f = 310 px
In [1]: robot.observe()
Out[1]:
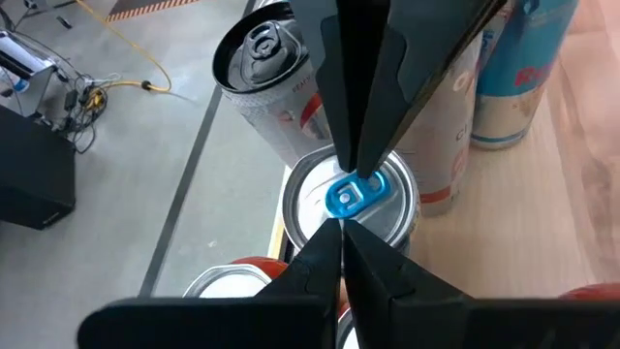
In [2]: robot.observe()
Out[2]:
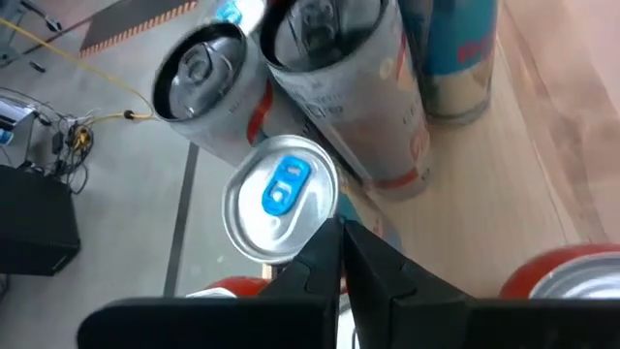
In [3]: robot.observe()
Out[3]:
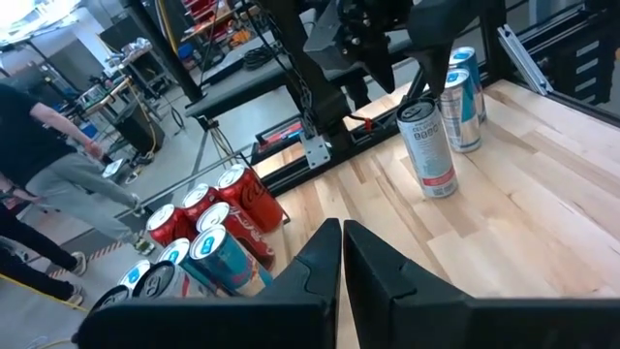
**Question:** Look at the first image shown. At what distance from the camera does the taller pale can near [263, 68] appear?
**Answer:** 13.6 cm

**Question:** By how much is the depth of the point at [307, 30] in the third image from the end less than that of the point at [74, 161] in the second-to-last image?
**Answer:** 214.8 cm

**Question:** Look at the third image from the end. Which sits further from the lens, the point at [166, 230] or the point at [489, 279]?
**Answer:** The point at [166, 230]

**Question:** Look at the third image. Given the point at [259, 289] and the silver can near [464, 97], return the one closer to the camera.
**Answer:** The point at [259, 289]

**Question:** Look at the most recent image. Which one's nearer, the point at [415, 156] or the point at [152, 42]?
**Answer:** The point at [415, 156]

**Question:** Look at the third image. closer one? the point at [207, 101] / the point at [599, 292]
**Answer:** The point at [599, 292]

